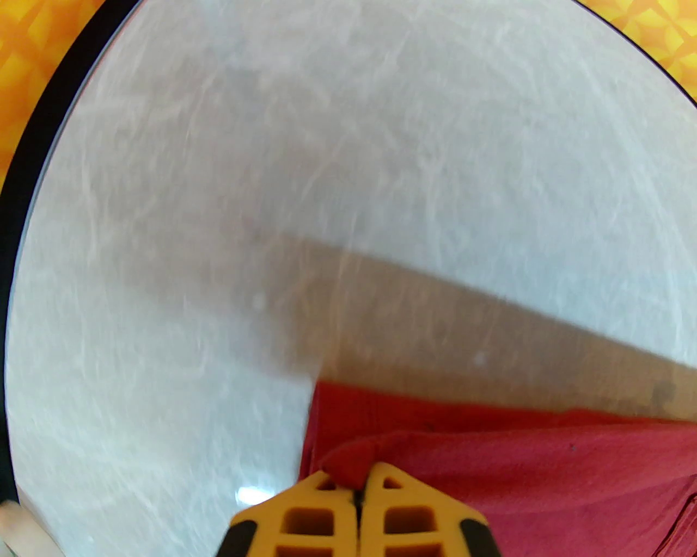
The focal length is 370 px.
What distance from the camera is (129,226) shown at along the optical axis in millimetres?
154

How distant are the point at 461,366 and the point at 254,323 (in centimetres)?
9.9

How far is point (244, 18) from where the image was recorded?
0.528 feet

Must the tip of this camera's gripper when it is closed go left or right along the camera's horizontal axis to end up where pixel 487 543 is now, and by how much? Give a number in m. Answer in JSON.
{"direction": "right", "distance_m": 0.031}

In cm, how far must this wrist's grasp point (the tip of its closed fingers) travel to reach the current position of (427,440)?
6.4

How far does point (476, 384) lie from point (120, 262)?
18.5cm

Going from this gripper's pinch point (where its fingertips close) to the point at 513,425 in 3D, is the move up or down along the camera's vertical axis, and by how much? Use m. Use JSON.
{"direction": "down", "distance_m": 0.023}

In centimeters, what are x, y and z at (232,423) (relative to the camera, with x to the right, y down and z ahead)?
(-5.4, 6.2, 15.7)

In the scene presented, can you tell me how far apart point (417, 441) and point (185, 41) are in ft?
0.81

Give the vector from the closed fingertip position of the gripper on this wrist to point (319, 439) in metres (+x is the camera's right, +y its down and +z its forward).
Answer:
(-0.008, 0.020, 0.060)

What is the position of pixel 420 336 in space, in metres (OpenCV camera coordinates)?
(0.033, 0.021, 0.165)

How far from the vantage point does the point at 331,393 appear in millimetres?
159

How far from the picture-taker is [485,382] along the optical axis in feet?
0.55

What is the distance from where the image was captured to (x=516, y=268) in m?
0.17

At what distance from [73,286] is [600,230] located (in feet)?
0.98

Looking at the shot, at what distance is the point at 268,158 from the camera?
0.528 feet

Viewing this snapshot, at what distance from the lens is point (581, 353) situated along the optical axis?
0.17 meters

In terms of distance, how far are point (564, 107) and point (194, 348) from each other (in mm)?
255

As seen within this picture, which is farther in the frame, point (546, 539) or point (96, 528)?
point (546, 539)

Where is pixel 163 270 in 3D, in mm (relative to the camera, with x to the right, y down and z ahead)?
(-87, -10, 155)

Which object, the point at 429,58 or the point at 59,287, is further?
the point at 429,58

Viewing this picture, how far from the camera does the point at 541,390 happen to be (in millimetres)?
170

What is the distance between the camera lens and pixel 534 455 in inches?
5.90

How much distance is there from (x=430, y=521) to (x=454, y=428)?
0.10m
